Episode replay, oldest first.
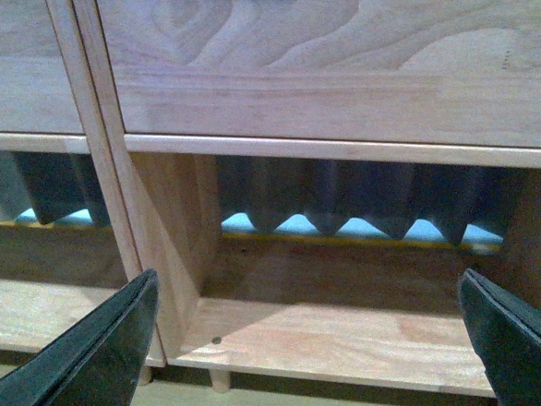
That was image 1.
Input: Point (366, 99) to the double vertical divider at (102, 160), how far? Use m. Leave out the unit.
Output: 0.264
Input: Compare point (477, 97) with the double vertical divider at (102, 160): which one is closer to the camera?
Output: point (477, 97)
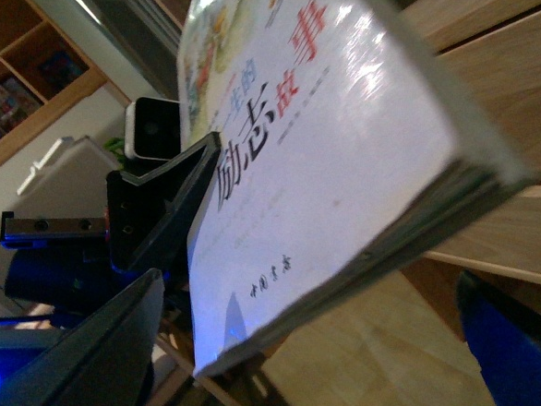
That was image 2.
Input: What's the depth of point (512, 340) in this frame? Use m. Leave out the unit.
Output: 0.078
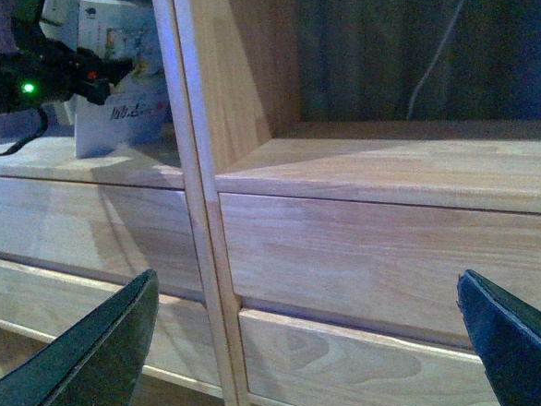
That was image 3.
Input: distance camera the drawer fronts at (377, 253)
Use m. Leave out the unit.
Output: 0.345
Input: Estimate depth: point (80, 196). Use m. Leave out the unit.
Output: 0.478
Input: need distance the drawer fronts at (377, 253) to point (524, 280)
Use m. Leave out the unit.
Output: 0.121
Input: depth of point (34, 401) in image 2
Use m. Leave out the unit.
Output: 0.059
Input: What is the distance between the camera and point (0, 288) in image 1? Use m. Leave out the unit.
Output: 0.691
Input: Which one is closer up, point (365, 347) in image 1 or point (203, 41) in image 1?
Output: point (203, 41) in image 1
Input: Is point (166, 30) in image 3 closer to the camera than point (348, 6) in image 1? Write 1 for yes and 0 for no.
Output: 0
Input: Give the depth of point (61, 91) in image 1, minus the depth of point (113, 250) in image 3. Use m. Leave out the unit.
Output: -0.155
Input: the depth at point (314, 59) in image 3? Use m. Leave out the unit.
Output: 0.661
